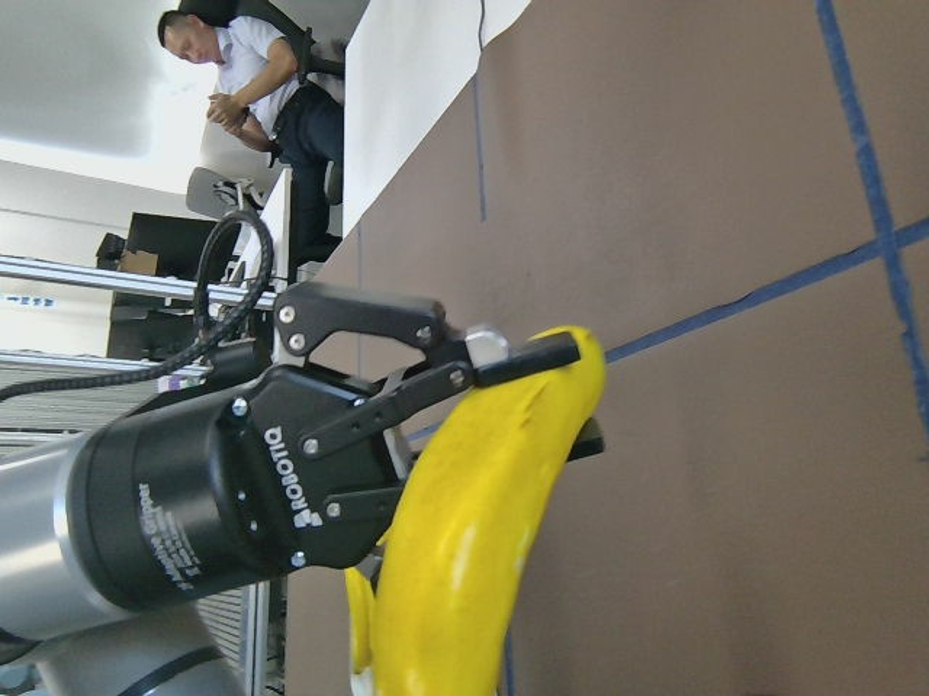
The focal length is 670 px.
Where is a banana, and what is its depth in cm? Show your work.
Position in the image: (479, 486)
Endpoints: (407, 485), (536, 531)
Size in the image = sqrt((536 - 407)**2 + (531 - 485)**2) = 137 px
Physical size ~ 4.2 cm
Distance = focal length * physical size / size in the image = 670 * 4.2 / 137 = 20.5 cm
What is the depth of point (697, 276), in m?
0.457
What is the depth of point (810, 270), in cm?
38.3
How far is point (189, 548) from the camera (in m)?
0.226
